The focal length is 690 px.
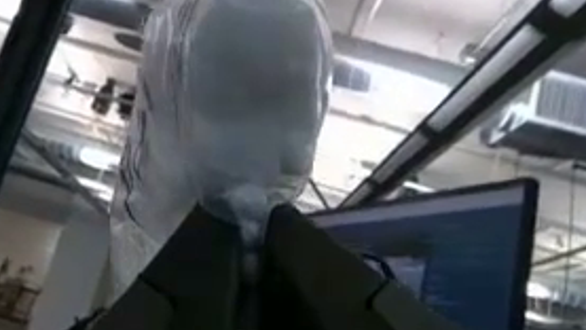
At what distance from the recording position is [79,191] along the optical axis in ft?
16.804

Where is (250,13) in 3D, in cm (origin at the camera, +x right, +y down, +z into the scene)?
(-0.7, -2.3, 10.3)

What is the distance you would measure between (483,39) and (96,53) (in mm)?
2557

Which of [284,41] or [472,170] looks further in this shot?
[472,170]

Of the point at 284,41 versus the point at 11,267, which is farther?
the point at 11,267

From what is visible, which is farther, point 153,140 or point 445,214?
point 445,214

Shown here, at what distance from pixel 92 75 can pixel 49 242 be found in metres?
1.314

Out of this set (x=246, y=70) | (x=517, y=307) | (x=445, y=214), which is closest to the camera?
(x=246, y=70)

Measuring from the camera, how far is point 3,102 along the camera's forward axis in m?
0.539

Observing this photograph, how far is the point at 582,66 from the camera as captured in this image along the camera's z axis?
12.543ft

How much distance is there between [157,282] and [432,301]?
93.9cm

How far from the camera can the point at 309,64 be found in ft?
0.345

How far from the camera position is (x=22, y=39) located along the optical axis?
21.86 inches

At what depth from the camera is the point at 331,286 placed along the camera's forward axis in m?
0.076

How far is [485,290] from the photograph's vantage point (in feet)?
2.950

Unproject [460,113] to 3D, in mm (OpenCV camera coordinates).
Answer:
(665, -218, 2944)

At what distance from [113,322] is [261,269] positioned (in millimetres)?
27

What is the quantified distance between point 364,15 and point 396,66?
0.323 metres

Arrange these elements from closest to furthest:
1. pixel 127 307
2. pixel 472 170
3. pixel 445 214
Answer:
pixel 127 307, pixel 445 214, pixel 472 170

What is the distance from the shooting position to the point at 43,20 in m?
0.566

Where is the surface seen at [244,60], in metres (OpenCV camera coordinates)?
(-0.008, -0.016, 0.103)

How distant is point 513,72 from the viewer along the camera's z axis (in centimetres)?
249.7

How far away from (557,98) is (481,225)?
303.7 cm
